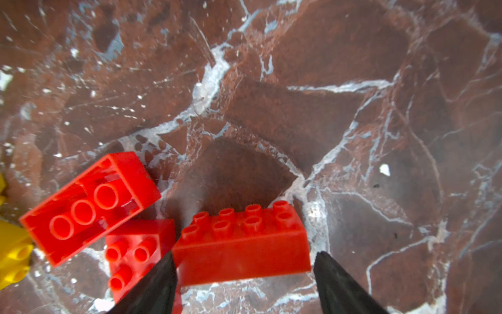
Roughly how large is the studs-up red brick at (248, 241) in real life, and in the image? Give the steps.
True span ≈ 6.2 cm
Edge pixels: (172, 252), (306, 234)
Apparent span = sqrt((306 - 172)^2 + (252 - 234)^2) = 135 px
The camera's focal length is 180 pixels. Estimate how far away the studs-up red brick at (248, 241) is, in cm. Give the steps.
Depth = focal length * true span / apparent span = 180 * 6.2 / 135 = 8.3 cm
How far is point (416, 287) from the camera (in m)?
0.111
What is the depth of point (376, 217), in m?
0.108
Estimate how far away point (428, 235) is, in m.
0.107
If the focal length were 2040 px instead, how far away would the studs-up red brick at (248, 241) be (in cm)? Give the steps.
Depth = focal length * true span / apparent span = 2040 * 6.2 / 135 = 93.7 cm
